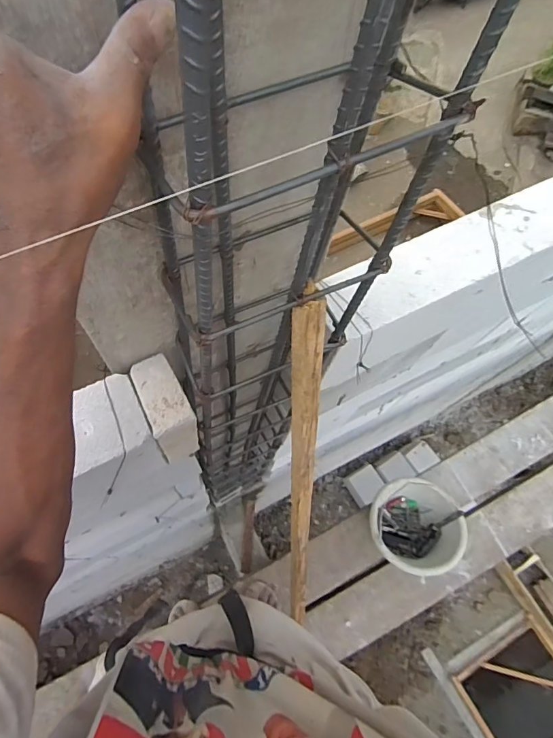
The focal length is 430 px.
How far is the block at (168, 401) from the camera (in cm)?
61.5
